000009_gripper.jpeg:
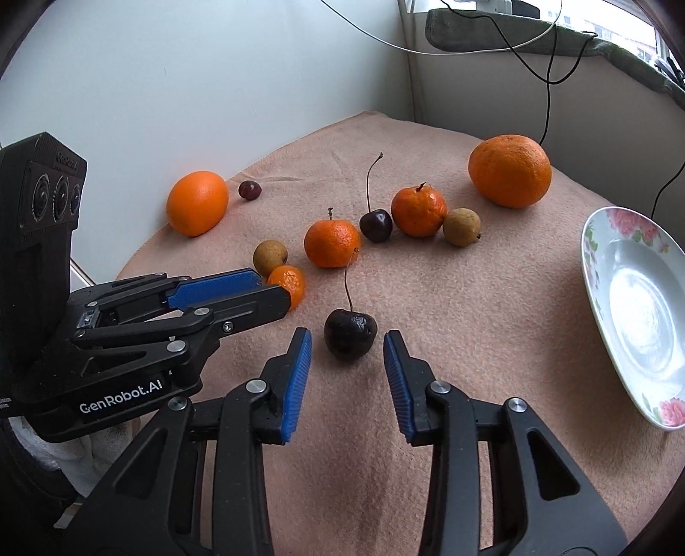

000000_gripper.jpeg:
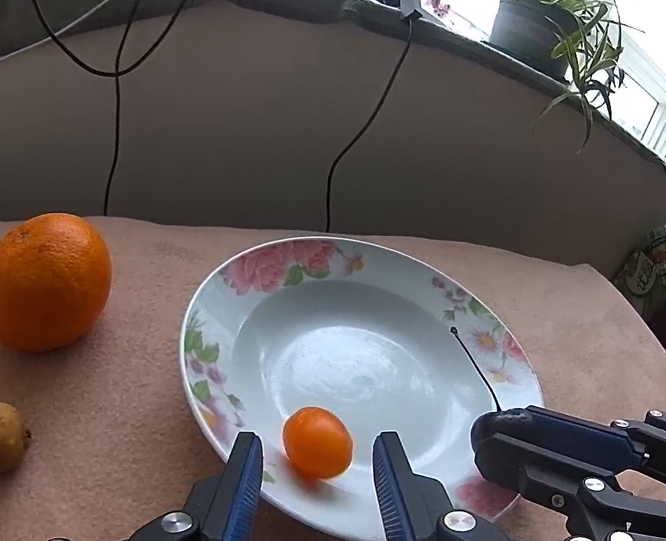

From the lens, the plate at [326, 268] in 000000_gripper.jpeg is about 0.24 metres away.
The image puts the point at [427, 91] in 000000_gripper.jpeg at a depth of 0.41 metres.
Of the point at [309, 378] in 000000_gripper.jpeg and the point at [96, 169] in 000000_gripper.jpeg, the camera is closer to the point at [309, 378] in 000000_gripper.jpeg.
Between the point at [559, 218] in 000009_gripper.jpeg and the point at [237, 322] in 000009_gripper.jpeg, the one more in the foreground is the point at [237, 322] in 000009_gripper.jpeg.
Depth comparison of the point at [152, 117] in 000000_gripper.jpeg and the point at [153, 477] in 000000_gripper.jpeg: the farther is the point at [152, 117] in 000000_gripper.jpeg.
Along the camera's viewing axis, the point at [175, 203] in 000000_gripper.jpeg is 0.40 metres out.
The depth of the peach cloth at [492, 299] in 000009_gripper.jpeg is 0.14 metres.
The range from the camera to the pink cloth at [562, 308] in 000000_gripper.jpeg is 0.34 metres.
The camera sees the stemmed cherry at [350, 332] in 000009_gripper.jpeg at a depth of 0.13 metres.
